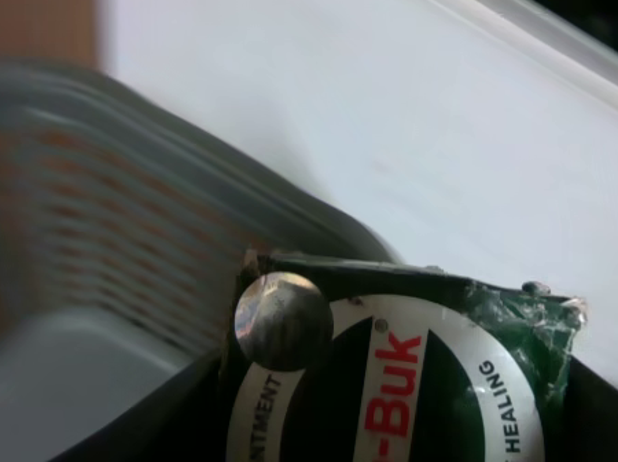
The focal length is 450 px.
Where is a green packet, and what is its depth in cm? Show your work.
Position in the image: (429, 380)
Edge pixels: (222, 355), (566, 373)
Span in the image = sqrt((566 - 222)**2 + (373 - 355)**2) = 344 px
Physical span ~ 5.8 cm
Depth = focal length * physical span / span in the image = 450 * 5.8 / 344 = 7.6 cm
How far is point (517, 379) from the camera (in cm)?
7.1
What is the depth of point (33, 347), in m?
0.427
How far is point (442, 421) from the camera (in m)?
0.071
